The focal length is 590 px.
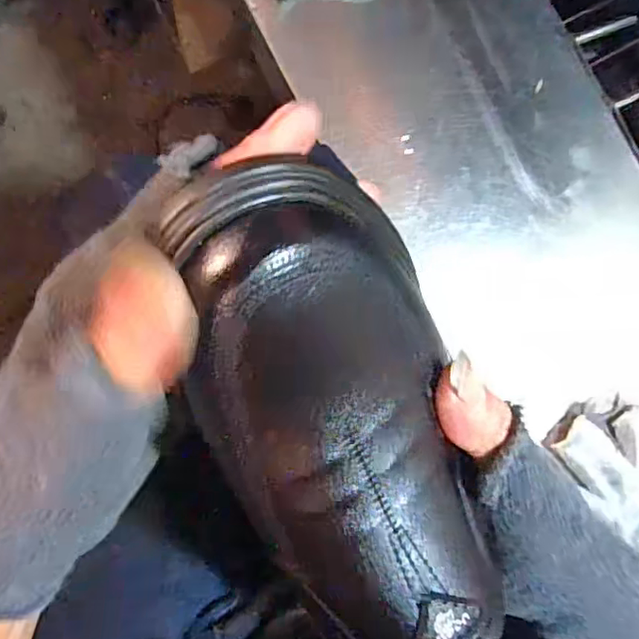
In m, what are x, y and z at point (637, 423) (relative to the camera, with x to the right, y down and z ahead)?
(0.228, 0.075, 0.443)

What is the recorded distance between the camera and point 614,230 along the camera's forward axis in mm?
463

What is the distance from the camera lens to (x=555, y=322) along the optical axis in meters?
0.454

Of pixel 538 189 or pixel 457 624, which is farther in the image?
pixel 538 189

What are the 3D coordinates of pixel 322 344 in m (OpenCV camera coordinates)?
(0.000, 0.008, 0.185)

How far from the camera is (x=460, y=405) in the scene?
205mm

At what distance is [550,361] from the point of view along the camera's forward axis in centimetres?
45.4

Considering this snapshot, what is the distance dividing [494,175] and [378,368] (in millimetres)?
315

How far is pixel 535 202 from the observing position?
1.500 ft

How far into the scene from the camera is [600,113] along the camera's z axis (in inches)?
18.89

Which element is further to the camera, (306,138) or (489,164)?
(489,164)

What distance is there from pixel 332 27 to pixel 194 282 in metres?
0.615

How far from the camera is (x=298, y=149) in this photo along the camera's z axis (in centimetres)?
17.0

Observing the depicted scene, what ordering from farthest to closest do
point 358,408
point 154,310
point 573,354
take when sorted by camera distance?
point 573,354 > point 358,408 > point 154,310

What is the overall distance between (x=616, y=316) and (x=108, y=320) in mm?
408

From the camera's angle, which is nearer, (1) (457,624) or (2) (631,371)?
(1) (457,624)

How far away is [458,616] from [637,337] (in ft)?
1.086

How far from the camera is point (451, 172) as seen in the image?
462mm

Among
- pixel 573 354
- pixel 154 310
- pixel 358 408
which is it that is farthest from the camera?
pixel 573 354

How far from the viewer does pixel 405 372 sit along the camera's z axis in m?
0.199

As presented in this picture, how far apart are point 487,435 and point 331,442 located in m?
0.062

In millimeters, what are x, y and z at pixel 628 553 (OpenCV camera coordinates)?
(130, 99, 261)
